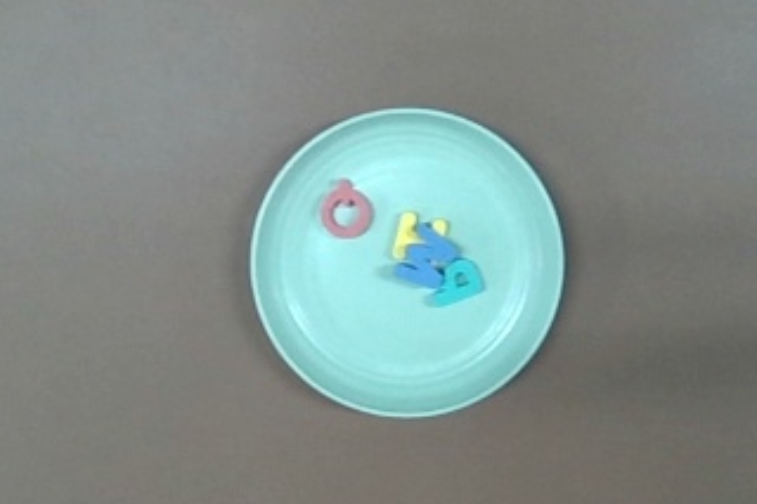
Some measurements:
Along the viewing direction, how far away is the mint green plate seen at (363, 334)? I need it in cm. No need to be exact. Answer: 61 cm.
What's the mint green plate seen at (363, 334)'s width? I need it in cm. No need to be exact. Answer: 20 cm.
